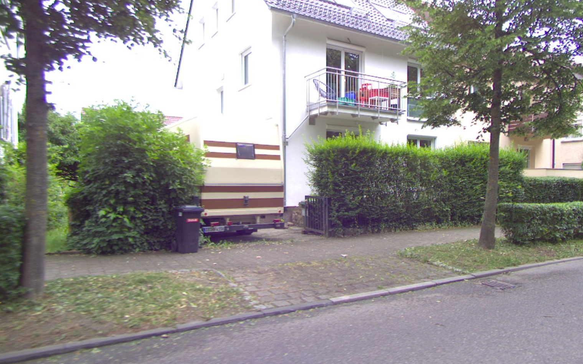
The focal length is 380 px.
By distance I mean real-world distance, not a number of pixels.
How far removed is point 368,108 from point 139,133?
25.9 ft

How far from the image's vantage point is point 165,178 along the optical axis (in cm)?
771

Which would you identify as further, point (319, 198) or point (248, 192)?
point (319, 198)

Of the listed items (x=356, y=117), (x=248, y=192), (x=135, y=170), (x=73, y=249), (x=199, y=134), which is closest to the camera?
(x=73, y=249)

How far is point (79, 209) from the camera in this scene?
766 cm

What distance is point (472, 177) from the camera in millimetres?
13040

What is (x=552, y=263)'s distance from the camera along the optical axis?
7.44 meters

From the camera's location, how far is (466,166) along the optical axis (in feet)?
42.6

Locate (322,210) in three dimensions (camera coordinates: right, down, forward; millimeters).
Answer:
(813, 744, 10094)

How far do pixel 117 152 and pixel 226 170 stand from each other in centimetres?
239

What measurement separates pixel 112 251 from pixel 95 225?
623 millimetres

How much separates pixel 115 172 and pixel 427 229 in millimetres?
8575

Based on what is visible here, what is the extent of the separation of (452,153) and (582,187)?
9222 mm

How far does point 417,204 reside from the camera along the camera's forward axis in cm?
1181

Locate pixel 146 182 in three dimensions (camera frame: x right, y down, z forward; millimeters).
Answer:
(-2976, 21, 7707)

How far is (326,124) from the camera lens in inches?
527

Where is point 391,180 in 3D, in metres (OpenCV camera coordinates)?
(2.93, -0.04, 11.13)

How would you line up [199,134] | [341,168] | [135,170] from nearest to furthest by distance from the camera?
[135,170], [199,134], [341,168]

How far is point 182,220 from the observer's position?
24.8 feet

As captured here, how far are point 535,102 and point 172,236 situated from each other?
804 centimetres

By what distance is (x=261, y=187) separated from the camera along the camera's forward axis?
375 inches

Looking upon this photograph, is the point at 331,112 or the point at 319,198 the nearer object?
the point at 319,198

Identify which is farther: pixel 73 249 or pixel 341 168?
pixel 341 168
